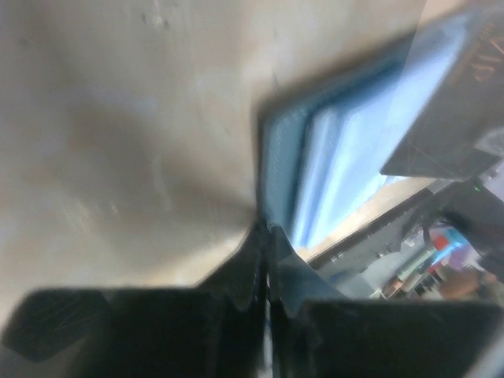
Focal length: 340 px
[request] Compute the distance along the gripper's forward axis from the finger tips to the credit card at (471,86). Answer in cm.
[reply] 4.1 centimetres
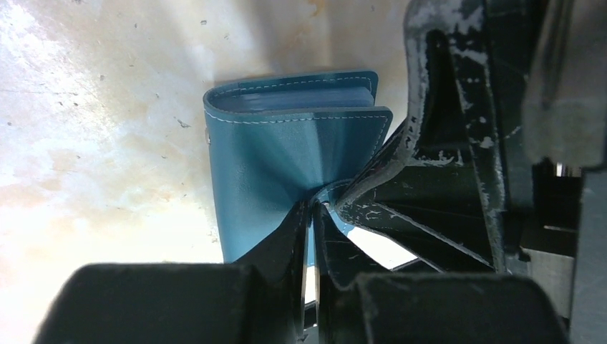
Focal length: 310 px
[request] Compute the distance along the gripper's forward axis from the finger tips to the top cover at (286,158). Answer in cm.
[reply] 0.6 centimetres
